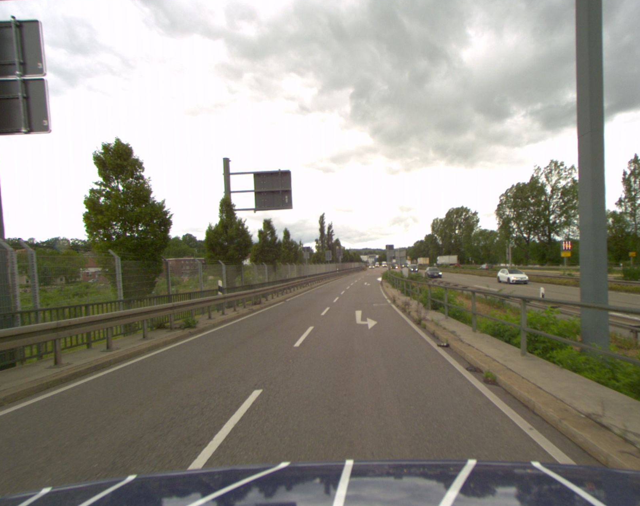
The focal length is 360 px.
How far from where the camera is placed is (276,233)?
89.1 feet

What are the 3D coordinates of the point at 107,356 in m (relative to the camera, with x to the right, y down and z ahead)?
(-4.44, 2.22, 7.94)

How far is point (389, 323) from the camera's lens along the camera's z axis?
40.3ft

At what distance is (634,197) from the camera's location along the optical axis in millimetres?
52905

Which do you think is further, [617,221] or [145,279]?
[617,221]

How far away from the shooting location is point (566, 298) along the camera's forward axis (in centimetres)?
2187

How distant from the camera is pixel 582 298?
6.16 meters

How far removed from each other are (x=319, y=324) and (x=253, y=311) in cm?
501

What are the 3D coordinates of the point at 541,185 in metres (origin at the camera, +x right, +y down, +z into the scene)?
(47.00, -14.01, 73.87)

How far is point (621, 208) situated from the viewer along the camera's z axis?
182 ft

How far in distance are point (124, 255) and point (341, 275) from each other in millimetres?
49486

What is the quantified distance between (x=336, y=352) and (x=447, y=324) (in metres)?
4.37

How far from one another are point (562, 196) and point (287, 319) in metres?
79.8

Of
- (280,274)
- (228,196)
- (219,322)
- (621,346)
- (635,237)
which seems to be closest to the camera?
(621,346)

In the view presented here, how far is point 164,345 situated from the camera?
9434 mm

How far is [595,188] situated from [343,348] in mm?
5997

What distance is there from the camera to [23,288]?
729 cm

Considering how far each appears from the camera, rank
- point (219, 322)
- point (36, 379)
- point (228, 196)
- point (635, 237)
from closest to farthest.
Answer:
point (36, 379), point (219, 322), point (228, 196), point (635, 237)

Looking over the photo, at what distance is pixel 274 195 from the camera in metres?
23.7

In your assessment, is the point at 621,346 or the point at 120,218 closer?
the point at 621,346

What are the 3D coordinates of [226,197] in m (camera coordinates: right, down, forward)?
(-4.68, -2.72, 19.18)

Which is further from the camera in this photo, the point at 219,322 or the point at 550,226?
the point at 550,226

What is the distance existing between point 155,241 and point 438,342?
29.2 ft
